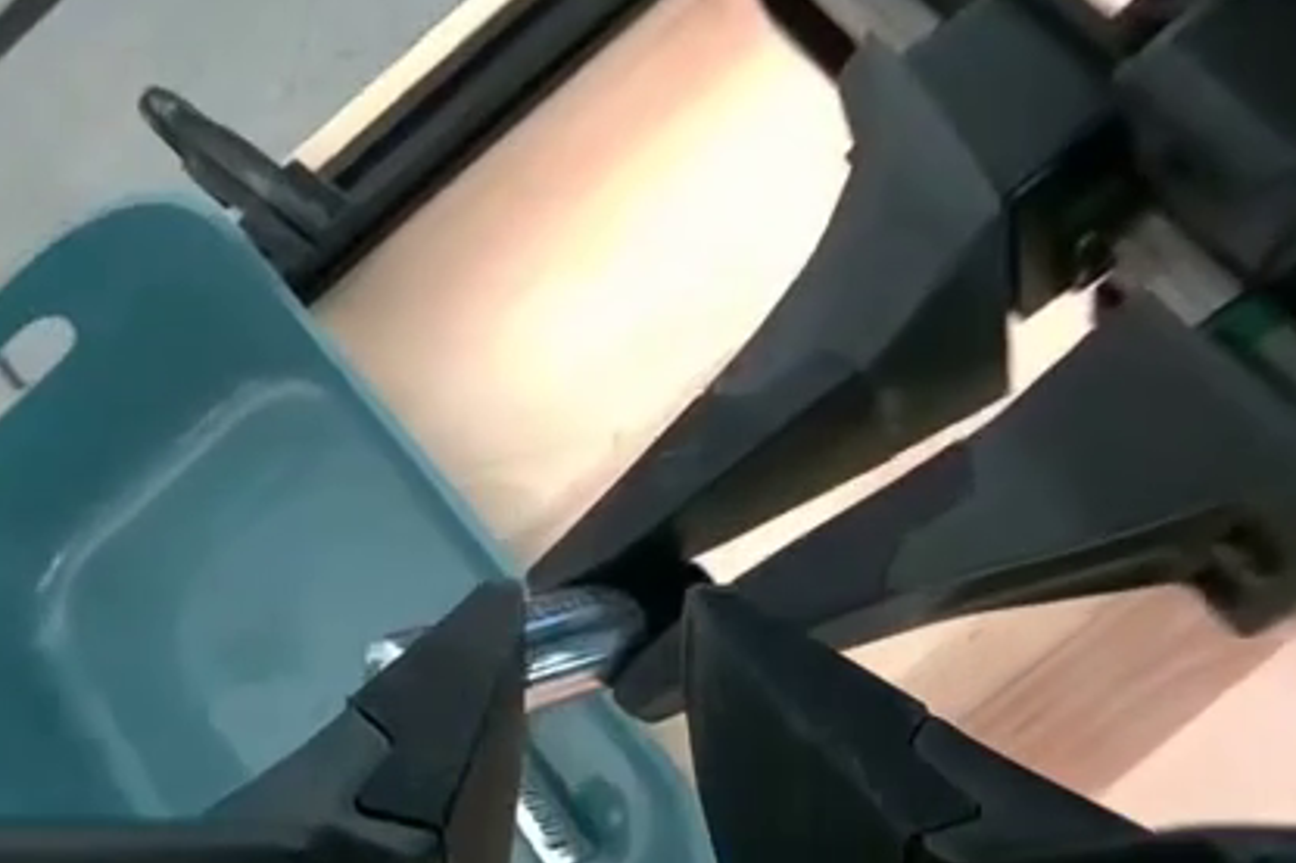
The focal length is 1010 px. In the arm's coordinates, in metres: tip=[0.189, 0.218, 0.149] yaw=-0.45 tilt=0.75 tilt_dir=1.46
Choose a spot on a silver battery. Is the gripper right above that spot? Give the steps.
Silver battery: at (565, 634)
Spot straight below the gripper: (640, 660)
Offset right in the picture ≈ -0.008 m
Offset up in the picture ≈ 0.004 m
Picture right, in the arm's axes = (cos(yaw), sin(yaw)) = (cos(-0.45), sin(-0.45)) = (0.900, -0.435)
Picture up, in the arm's axes = (-sin(yaw), cos(yaw)) = (0.435, 0.900)
Move = offset right * picture right + offset up * picture up = -0.008 * (0.900, -0.435) + 0.004 * (0.435, 0.900) = (-0.005, 0.007) m
New position = tip + move = (0.189, 0.218) + (-0.005, 0.007) = (0.184, 0.225) m
Distance to move = sqrt((-0.005)^2 + 0.007^2) = 0.009 m
Lined up (within 0.02 m)? 0.009 < 0.02, so yes
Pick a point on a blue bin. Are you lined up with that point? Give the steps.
Blue bin: at (135, 565)
Spot straight below the gripper: (640, 660)
Offset right in the picture ≈ -0.166 m
Offset up in the picture ≈ 0.052 m
Picture right, in the arm's axes = (cos(yaw), sin(yaw)) = (cos(-0.45), sin(-0.45)) = (0.900, -0.435)
Picture up, in the arm's axes = (-sin(yaw), cos(yaw)) = (0.435, 0.900)
Move = offset right * picture right + offset up * picture up = -0.166 * (0.900, -0.435) + 0.052 * (0.435, 0.900) = (-0.127, 0.119) m
New position = tip + move = (0.189, 0.218) + (-0.127, 0.119) = (0.062, 0.337) m
Distance to move = sqrt((-0.127)^2 + 0.119^2) = 0.174 m
Lined up (within 0.02 m)? 0.174 >= 0.02, so no
